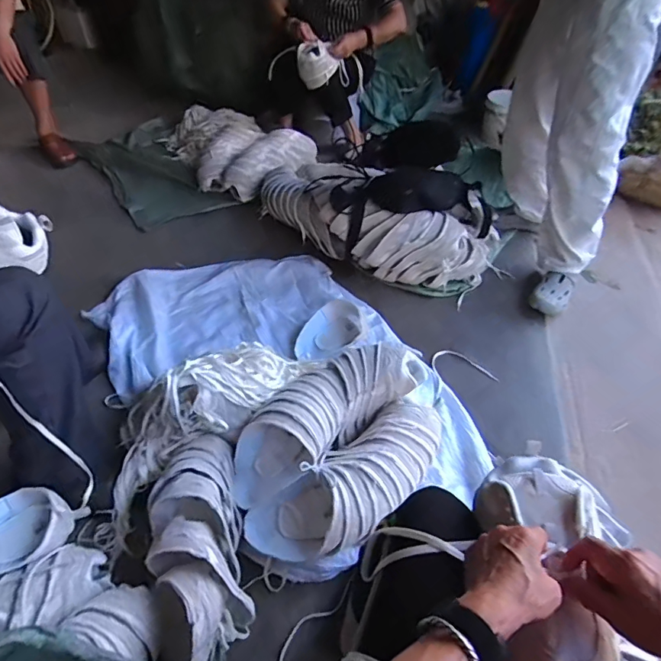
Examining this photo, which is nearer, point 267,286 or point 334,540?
point 334,540

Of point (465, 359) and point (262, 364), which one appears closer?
point (262, 364)

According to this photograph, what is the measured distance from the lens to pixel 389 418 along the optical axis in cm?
100.0

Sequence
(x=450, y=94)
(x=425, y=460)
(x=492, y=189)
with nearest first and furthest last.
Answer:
(x=425, y=460) → (x=492, y=189) → (x=450, y=94)

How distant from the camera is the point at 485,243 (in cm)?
139.0

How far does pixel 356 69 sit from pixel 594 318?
1.26 m

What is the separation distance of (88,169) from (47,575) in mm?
1804

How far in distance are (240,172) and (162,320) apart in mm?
698

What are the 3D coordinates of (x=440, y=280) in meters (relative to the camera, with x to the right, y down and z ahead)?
(0.337, -0.154, 1.425)

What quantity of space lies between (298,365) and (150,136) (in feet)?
5.07

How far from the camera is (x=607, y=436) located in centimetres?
110.9

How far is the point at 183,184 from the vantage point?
1863mm

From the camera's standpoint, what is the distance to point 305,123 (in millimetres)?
2110

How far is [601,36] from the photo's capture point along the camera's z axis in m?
1.00

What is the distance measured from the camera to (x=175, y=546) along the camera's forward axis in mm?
815

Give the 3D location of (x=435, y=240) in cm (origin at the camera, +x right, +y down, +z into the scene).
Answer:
(29.8, -25.7, 131.2)

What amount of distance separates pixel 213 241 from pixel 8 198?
1048 millimetres

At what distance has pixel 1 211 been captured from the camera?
2.697ft

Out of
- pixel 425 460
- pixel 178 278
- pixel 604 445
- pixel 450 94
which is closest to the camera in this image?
pixel 425 460

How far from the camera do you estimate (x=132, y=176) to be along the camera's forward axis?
1.92 metres

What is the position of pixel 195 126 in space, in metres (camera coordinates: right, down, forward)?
(-0.592, -0.897, 2.032)

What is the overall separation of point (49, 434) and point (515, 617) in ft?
2.80
